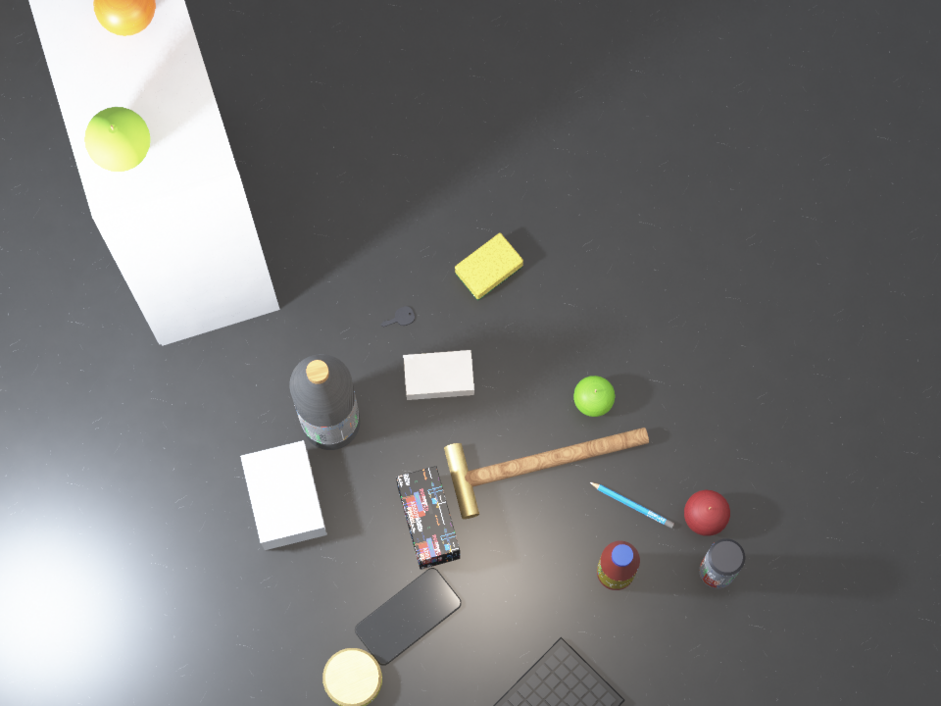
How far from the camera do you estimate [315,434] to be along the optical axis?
3.235 metres

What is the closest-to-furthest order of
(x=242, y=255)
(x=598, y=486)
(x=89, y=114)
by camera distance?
(x=89, y=114), (x=242, y=255), (x=598, y=486)

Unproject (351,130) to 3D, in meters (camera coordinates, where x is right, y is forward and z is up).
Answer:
(-0.185, 3.450, 0.345)

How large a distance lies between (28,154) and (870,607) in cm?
145.6

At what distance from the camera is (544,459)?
3.292m

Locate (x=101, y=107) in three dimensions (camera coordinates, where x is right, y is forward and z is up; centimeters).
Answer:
(-46.6, 280.2, 31.0)

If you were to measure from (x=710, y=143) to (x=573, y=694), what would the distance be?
88.0 centimetres

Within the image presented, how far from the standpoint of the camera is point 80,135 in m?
2.792

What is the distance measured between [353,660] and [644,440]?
0.540 m

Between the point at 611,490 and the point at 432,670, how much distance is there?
374 millimetres

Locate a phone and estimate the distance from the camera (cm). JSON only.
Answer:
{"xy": [408, 616], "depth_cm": 325.0}

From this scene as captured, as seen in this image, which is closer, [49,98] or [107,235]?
[107,235]

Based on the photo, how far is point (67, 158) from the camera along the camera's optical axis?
3438 millimetres

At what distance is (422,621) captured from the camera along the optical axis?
10.658 feet

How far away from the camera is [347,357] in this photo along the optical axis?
3358 millimetres

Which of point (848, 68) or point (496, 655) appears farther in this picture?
point (848, 68)

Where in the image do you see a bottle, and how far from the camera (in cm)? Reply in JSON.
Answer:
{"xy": [618, 565], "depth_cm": 313.5}

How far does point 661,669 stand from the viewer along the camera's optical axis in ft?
10.627

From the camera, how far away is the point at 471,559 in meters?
3.280
